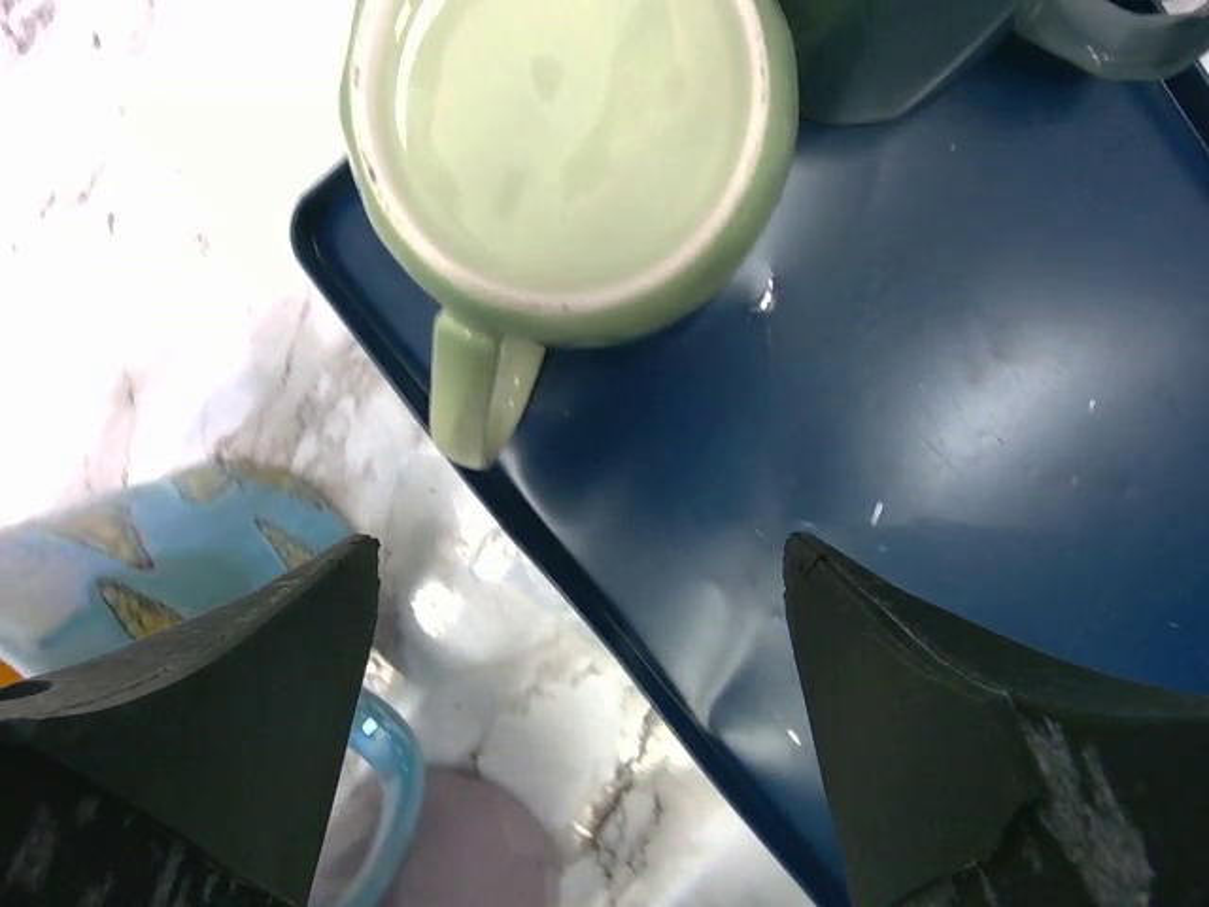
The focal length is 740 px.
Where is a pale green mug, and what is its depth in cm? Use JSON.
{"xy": [573, 161], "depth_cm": 12.5}
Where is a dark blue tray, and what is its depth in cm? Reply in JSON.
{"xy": [971, 376], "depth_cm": 21.1}
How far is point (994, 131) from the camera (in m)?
0.198
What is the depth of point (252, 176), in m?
0.219
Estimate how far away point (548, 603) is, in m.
0.238
